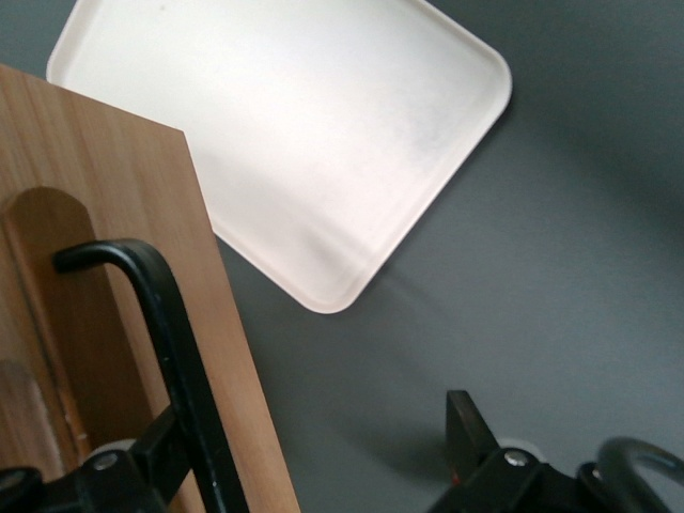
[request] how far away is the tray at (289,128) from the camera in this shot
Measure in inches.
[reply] About 14.7 inches.
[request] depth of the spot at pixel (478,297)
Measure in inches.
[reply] The spot at pixel (478,297) sits about 14.3 inches away.
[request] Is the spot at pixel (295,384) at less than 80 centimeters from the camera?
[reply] yes
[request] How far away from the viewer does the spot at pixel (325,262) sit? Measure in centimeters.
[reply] 38.3 centimeters or so.
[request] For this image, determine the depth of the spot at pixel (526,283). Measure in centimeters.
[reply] It's about 35.3 centimeters away.
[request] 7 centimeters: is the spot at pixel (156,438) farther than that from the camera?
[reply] yes
